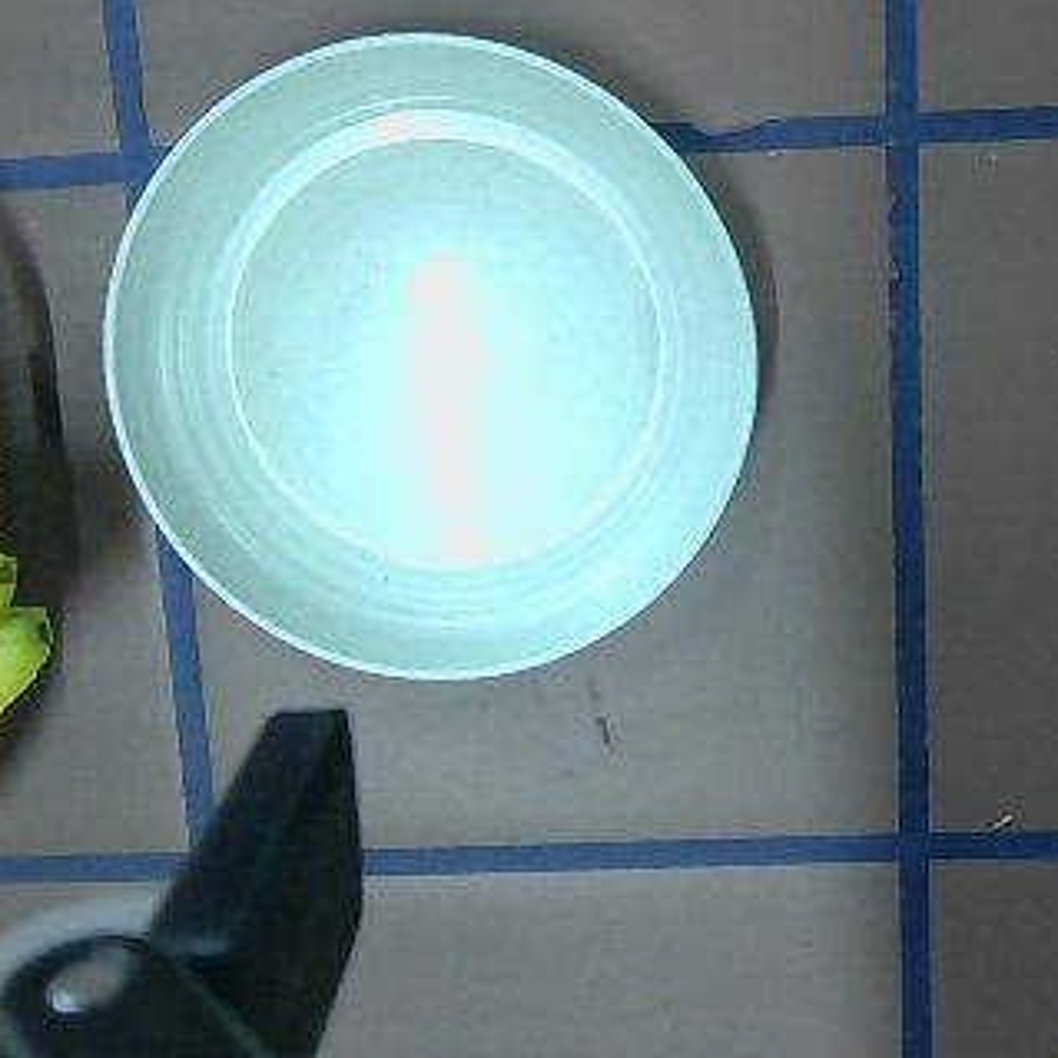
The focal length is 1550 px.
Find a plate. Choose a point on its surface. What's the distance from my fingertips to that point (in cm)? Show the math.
Where the fingertips would meet: at (818, 739), depth ≈ 15.9 cm
Plate: at (432, 366), depth ≈ 48.6 cm
Forward = object depth - fingertip depth = 48.6 - 15.9 = 32.7 cm
Right of the fingertips ≈ -9.7 cm
Down from the fingertips ≈ -3.7 cm
Straight-line distance = sqrt(forward^2 + right^2 + down^2) = sqrt(32.7^2 + (-9.7)^2 + (-3.7)^2) = 34.3 cm
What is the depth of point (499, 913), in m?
0.525
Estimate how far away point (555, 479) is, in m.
0.491
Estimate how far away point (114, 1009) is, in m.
0.096
